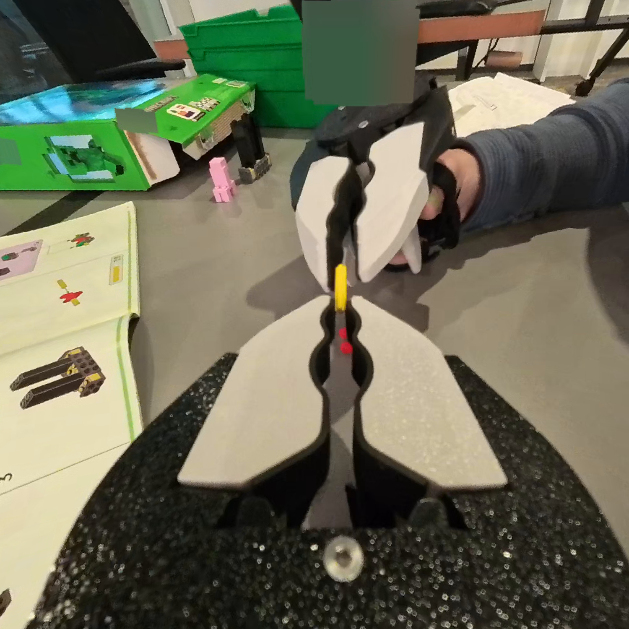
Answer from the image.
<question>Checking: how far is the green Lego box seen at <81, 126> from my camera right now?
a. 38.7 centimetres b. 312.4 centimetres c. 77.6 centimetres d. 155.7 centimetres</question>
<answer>a</answer>
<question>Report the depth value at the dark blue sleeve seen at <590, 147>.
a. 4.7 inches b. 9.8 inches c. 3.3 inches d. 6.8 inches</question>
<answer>b</answer>
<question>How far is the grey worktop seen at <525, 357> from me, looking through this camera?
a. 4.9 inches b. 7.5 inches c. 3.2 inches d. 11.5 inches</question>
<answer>b</answer>
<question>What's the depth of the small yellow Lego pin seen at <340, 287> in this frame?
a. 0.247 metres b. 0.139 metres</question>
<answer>b</answer>
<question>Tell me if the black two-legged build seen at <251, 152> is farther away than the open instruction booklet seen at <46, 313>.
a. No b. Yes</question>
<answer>b</answer>
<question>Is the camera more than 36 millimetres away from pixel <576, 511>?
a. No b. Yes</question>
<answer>b</answer>
